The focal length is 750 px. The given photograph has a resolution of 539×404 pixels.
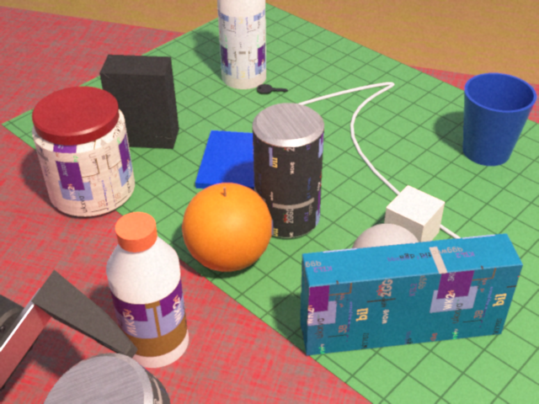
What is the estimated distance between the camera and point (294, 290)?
69.5 centimetres

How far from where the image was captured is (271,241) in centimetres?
74.3

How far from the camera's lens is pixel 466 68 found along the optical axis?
218.5cm

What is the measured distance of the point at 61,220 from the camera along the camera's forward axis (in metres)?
0.77

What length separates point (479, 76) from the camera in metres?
0.81

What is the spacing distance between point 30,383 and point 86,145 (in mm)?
224

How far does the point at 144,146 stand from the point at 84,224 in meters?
0.13

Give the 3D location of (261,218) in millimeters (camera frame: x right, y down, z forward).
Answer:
(-7, 15, 678)

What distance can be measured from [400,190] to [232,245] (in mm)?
223

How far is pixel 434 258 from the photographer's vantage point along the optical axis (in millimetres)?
600

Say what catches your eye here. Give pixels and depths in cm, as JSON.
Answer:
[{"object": "cup", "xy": [491, 125], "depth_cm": 78.2}, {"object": "cube", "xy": [416, 213], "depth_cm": 71.2}]

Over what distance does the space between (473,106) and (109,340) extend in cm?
46.0

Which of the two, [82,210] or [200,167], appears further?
[200,167]

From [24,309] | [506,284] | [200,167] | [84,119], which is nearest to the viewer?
[24,309]

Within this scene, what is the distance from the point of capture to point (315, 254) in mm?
605

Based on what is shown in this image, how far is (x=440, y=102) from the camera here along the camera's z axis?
918 mm

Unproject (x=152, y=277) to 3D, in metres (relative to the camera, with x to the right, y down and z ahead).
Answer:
(-0.089, 0.057, 0.570)

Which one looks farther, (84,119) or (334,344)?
(84,119)
